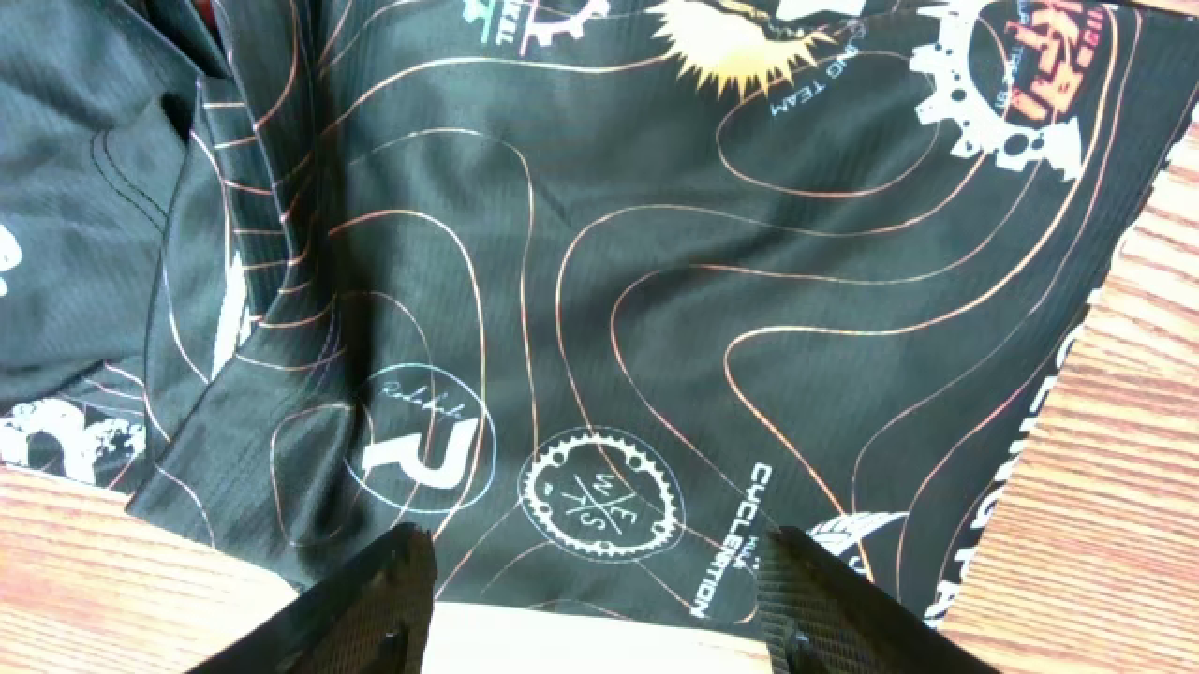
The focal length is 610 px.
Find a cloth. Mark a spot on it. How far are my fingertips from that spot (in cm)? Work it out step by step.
Where the fingertips would meet: at (592, 557), depth ≈ 9.5 cm
Cloth: at (622, 283), depth ≈ 14.6 cm
Ahead = object depth - fingertip depth = 14.6 - 9.5 = 5.1 cm
Right of the fingertips ≈ 0.7 cm
Down from the fingertips ≈ -4.7 cm
Straight-line distance = sqrt(ahead^2 + right^2 + down^2) = sqrt(5.1^2 + 0.7^2 + (-4.7)^2) = 7.0 cm
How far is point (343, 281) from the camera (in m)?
0.158
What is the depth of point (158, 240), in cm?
14.9
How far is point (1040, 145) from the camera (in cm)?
12.4
